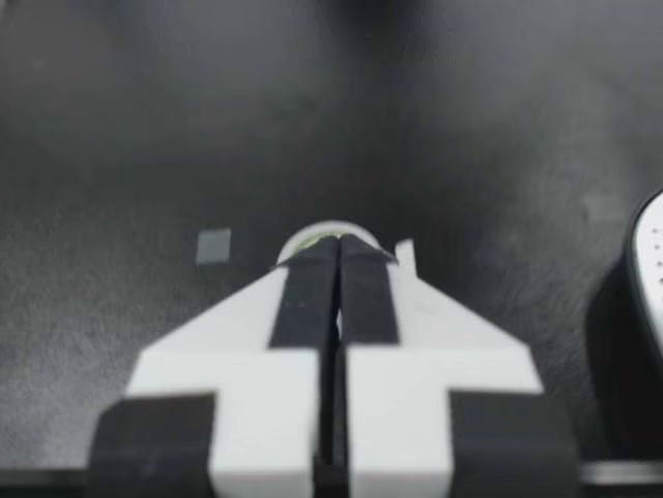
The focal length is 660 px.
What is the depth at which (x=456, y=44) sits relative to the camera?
45.6 centimetres

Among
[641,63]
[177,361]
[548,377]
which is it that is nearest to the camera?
[177,361]

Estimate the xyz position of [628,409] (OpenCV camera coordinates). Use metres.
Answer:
(0.132, 0.067, 0.291)

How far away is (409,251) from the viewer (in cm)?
35.7

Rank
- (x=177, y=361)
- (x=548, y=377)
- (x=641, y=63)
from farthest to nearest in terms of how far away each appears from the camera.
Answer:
(x=641, y=63)
(x=548, y=377)
(x=177, y=361)

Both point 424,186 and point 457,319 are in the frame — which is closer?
point 457,319

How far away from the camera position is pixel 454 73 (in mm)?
438

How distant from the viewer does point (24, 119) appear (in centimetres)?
46.2

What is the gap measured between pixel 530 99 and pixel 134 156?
256 millimetres

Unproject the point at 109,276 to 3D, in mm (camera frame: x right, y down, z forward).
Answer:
(-123, 10, 371)

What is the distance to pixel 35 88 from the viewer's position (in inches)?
19.02

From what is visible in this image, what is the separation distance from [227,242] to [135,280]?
55mm

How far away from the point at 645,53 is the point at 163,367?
17.47 inches

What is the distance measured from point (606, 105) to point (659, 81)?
1.55 inches

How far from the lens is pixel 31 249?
38.8 centimetres

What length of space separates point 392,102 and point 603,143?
131 millimetres

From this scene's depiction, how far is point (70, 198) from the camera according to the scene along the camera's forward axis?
410mm

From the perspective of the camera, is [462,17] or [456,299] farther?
[462,17]

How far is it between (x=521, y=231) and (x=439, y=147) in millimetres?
78

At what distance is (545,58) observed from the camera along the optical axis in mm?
435

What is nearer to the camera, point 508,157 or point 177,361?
point 177,361

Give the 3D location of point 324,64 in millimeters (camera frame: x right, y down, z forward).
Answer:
(-3, -135, 460)

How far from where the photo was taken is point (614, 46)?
1.423ft
